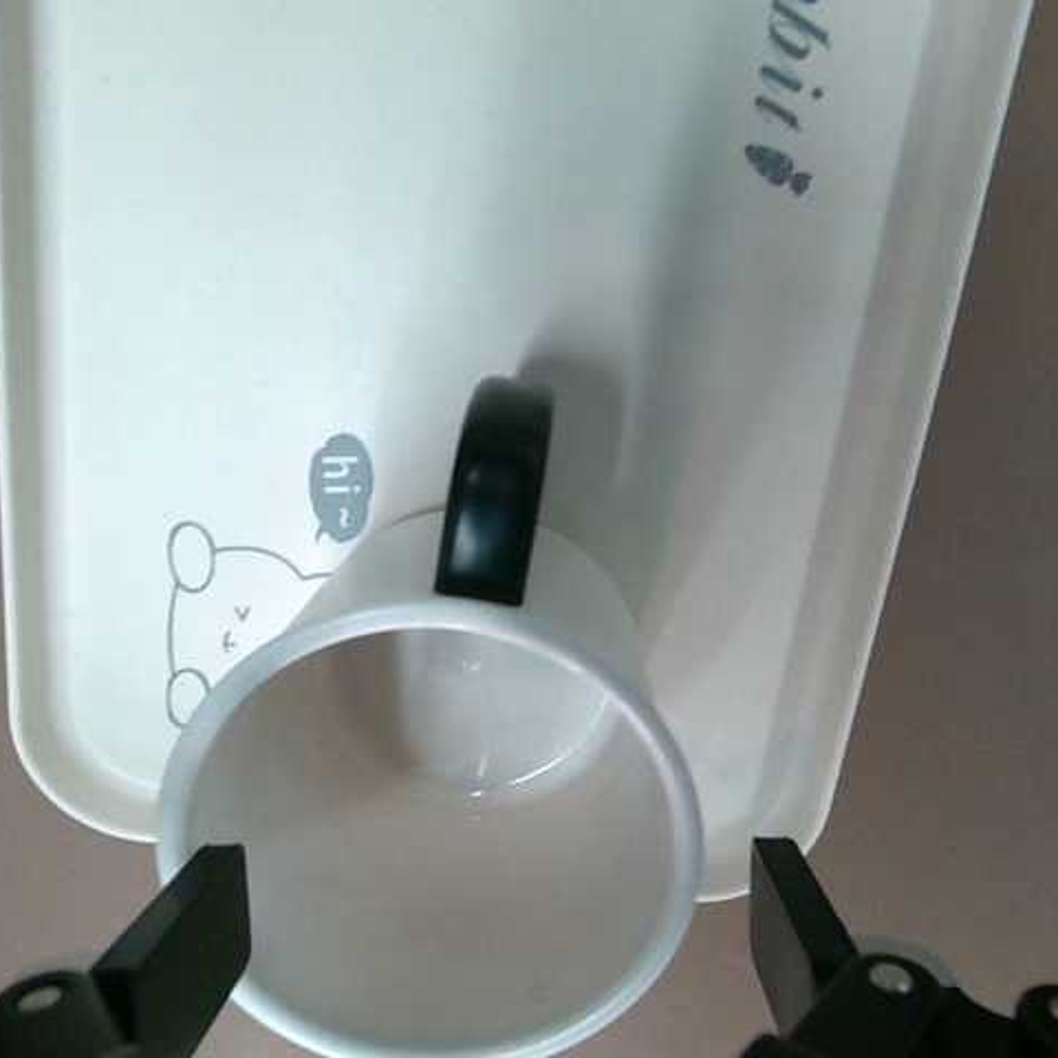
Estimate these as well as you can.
(1) Counting pixel columns from the left edge, does the tray @ 243,265 come before the middle column?
Solution: yes
(2) Which side edge, right or left, could the tray @ 243,265 reach only after the longer sideways trip?
Solution: right
